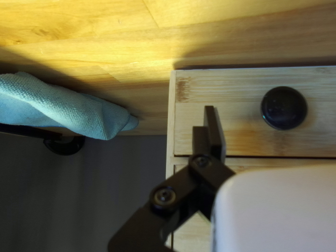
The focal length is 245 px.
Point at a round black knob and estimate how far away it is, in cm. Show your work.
Location: (284, 107)
Edges: (260, 108), (307, 108)
Size in the image = 307 - 260 = 47 px
Physical size ≈ 3.3 cm
Depth = focal length × physical size / size in the image = 245 × 3.3 / 47 = 17.2 cm
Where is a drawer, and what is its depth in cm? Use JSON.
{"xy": [234, 91], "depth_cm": 20.1}
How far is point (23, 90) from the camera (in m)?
0.216
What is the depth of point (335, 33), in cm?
16.5
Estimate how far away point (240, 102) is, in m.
0.197
